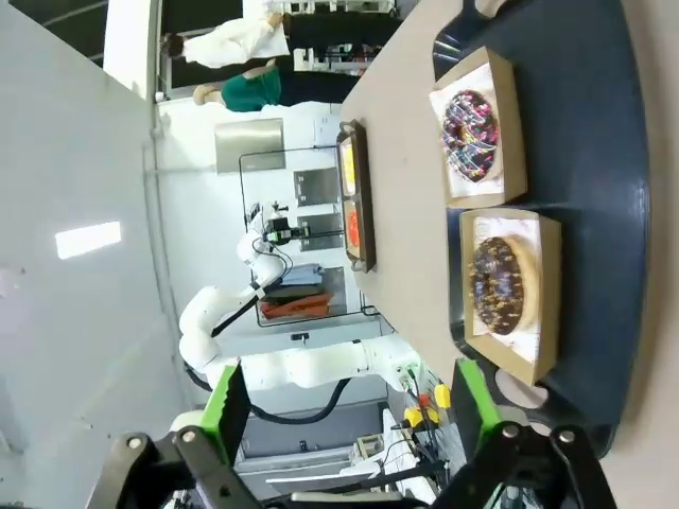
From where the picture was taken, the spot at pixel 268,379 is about 102.5 cm away.
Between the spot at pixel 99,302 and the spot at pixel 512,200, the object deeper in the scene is the spot at pixel 99,302.
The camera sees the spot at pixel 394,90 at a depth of 63.8 cm.
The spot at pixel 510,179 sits 30.6 cm from the camera.
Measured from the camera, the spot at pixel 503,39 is 30.4 cm away.
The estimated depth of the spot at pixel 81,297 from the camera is 239.0 cm.
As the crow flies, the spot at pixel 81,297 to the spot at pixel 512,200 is 296.3 cm.
